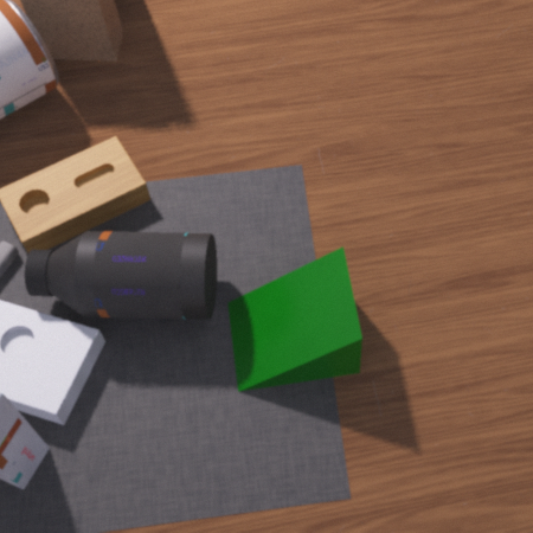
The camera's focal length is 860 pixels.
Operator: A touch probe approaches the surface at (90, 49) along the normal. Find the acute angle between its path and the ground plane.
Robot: 0 degrees.
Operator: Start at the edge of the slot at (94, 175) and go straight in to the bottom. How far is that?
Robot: 0.5 centimeters.
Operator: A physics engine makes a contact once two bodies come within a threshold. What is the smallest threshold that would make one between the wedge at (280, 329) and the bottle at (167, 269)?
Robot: 0.8 centimeters.
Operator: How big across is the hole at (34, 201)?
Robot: 2.1 centimeters.
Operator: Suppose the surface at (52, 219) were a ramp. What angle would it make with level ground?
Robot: 2 degrees.
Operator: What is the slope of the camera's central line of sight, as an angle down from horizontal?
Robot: 59 degrees.
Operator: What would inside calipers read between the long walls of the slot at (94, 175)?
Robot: 1.1 centimeters.
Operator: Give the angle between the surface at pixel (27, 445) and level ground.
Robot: 90 degrees.
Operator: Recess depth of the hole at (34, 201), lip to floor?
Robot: 0.8 centimeters.
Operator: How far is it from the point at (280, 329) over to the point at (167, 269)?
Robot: 7.9 centimeters.
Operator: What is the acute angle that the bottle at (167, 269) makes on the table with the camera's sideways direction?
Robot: 4 degrees.
